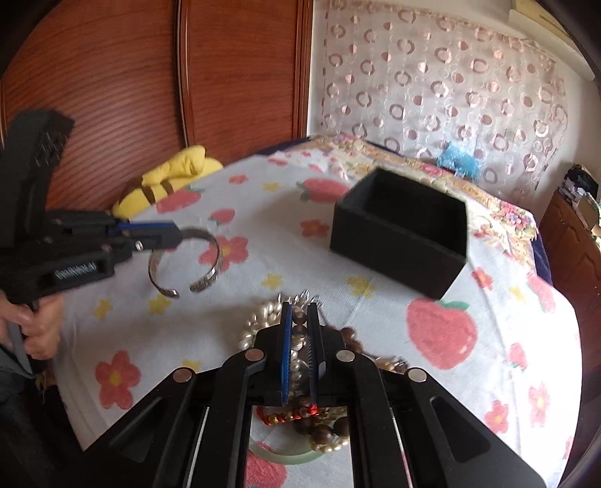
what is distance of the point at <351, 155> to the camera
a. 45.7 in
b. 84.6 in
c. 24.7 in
a
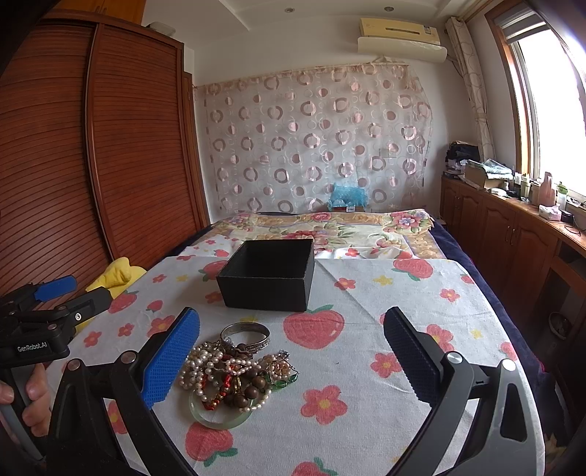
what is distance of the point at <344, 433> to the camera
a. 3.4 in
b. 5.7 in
b
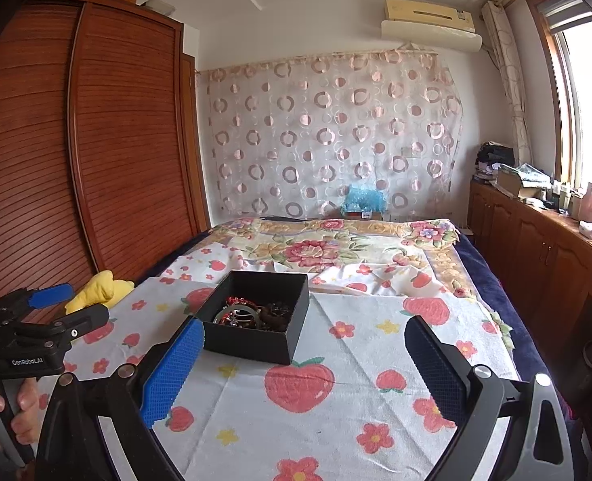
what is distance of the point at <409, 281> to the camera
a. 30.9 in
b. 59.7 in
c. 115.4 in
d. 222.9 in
a
